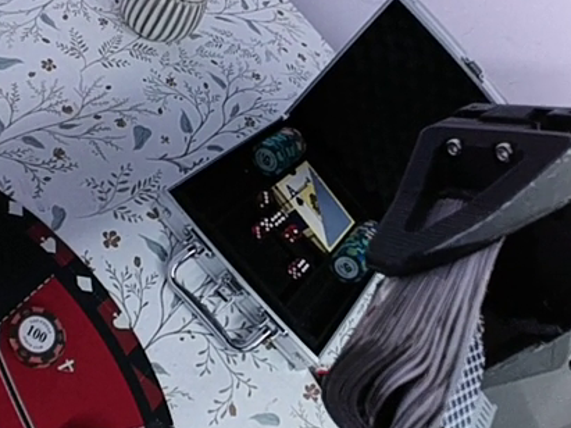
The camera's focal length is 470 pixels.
depth to the spot at (138,303)	0.367 m
extra camera distance the spot at (507,427) compared to the spot at (414,393)	0.464 m
farther item, the spot at (310,424) vs the spot at (336,128)	the spot at (336,128)
depth to the spot at (34,241)	0.337 m
camera depth of the spot at (513,179)	0.135 m
dist the spot at (336,128) to the spot at (513,179)	0.395 m
